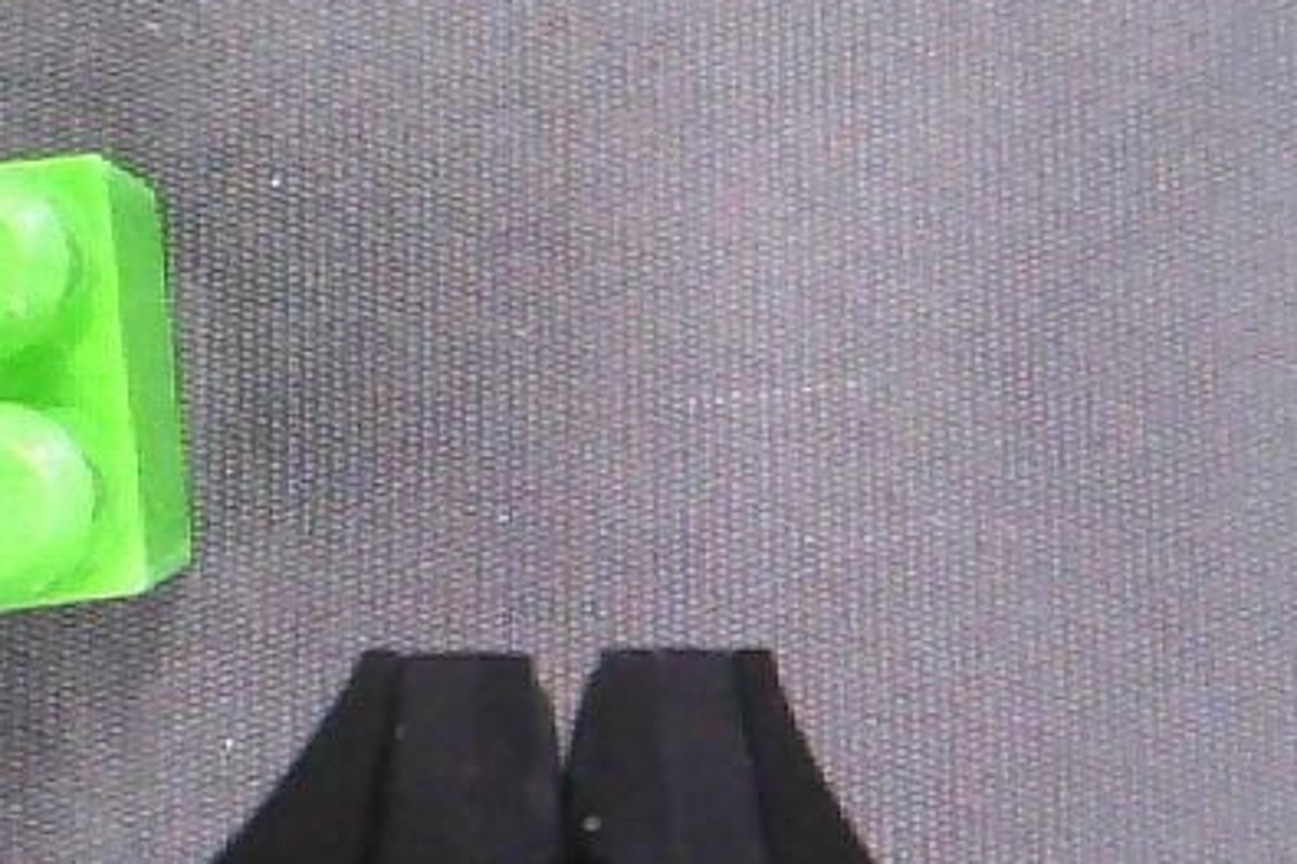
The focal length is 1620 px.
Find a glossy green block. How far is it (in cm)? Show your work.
Location: (8, 274)
Edges: (2, 167), (44, 601)
Span in the image = √((44 − 2)² + (601 − 167)²) = 436 px
Actual span ≈ 5.7 cm
Depth = focal length × actual span ÷ span in the image = 1620 × 5.7 ÷ 436 = 21.2 cm
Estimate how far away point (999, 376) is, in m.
0.26
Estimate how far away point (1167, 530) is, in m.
0.26
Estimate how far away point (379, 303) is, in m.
0.26
